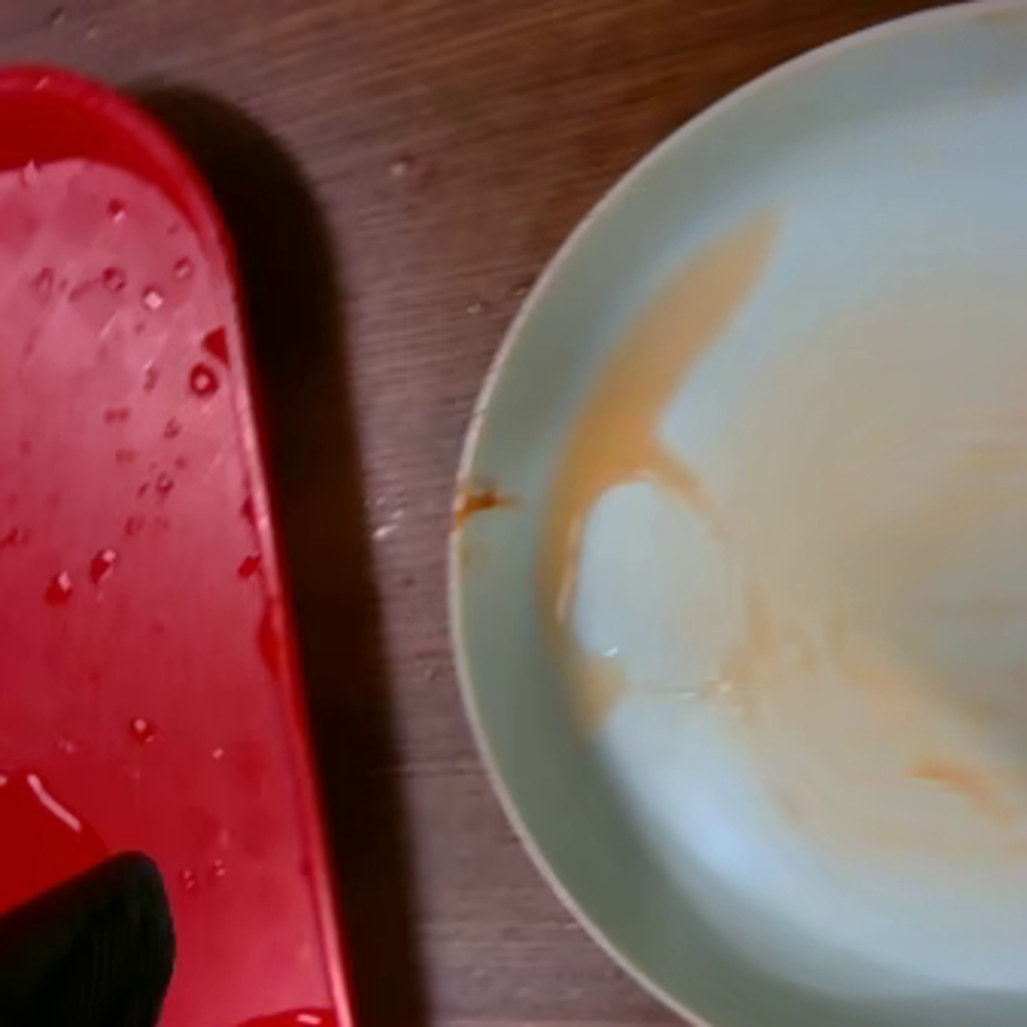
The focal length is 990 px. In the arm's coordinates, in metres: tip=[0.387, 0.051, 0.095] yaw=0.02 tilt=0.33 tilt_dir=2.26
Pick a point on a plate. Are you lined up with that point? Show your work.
Plate: at (1013, 548)
Spot straight below the gripper: (752, 638)
Offset right in the image: about 0.047 m
Offset up in the image: about 0.020 m
Image right, in the arm's axes = (cos(yaw), sin(yaw)) = (cos(0.02), sin(0.02)) = (1.000, 0.020)
Image up, in the arm's axes = (-sin(yaw), cos(yaw)) = (-0.020, 1.000)
Move = offset right * image right + offset up * image up = 0.047 * (1.000, 0.020) + 0.020 * (-0.020, 1.000) = (0.047, 0.021) m
Goal = tip + move = (0.387, 0.051) + (0.047, 0.021) = (0.434, 0.072) m
Distance to move = sqrt(0.047^2 + 0.021^2) = 0.051 m
Lined up (within 0.02 m)? 0.051 >= 0.02, so no
